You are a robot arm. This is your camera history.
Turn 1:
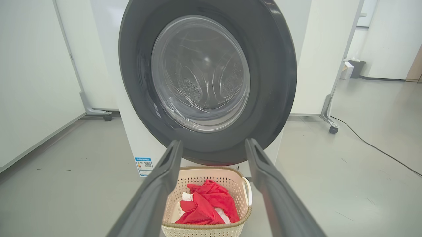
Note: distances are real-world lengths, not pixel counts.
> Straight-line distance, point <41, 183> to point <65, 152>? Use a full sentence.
The distance separating point <41, 183> and point <65, 152> is roughly 0.184 m.
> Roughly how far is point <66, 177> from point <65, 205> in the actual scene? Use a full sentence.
The direct distance between point <66, 177> and point <65, 205> works out to 0.131 m.
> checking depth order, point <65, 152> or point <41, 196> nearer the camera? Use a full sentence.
Of point <65, 152> and point <41, 196>, nearest the camera position is point <41, 196>.
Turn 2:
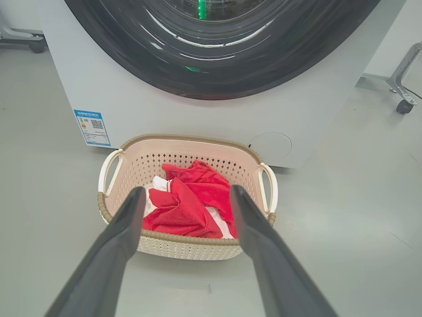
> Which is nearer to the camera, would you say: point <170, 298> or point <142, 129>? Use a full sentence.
Of point <170, 298> and point <142, 129>, nearest the camera position is point <170, 298>.
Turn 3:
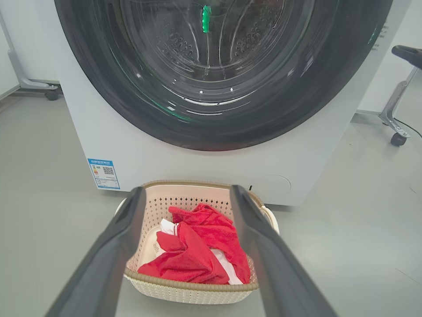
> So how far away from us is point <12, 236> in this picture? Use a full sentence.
The depth of point <12, 236> is 0.415 m.
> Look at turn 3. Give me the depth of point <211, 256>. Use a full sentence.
Point <211, 256> is at a depth of 0.386 m.
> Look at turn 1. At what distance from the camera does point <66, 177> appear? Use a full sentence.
By my estimate, point <66, 177> is 0.614 m from the camera.
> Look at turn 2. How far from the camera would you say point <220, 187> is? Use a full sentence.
In camera coordinates, point <220, 187> has a depth of 0.416 m.
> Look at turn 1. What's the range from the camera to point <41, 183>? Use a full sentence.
The z-distance from the camera to point <41, 183> is 0.572 m.
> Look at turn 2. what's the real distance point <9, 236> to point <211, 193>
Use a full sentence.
distance from point <9, 236> to point <211, 193> is roughly 0.386 m
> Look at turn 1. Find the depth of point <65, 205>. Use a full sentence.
In camera coordinates, point <65, 205> has a depth of 0.523 m.
